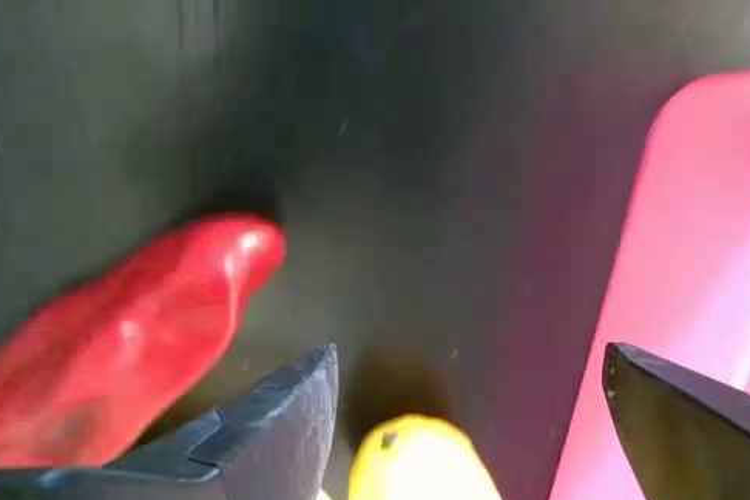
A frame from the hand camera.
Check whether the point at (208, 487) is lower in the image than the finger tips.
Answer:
Yep
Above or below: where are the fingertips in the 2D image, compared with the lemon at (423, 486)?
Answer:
Above
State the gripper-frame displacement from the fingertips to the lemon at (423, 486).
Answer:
Left 1.3 cm, down 6.2 cm and forward 3.1 cm
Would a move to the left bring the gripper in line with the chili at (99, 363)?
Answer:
Yep
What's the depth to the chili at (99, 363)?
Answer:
11.8 cm
